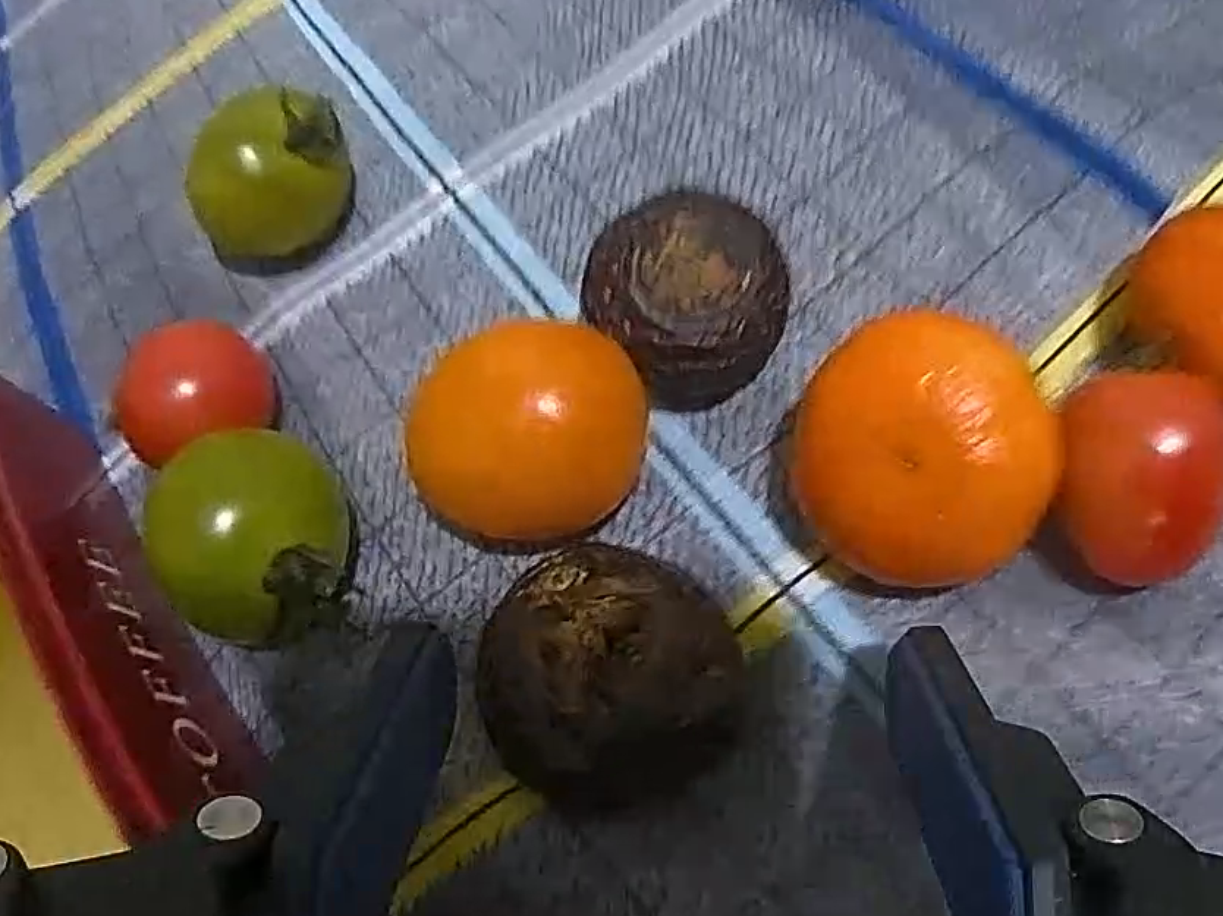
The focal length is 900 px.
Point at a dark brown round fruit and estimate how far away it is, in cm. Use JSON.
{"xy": [609, 673], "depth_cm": 11.8}
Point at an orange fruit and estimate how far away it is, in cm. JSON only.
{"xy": [927, 441], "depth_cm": 11.3}
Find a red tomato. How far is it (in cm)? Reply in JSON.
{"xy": [1147, 481], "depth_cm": 11.3}
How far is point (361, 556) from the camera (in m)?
0.151
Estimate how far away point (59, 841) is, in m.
0.137
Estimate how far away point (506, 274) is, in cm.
16.9
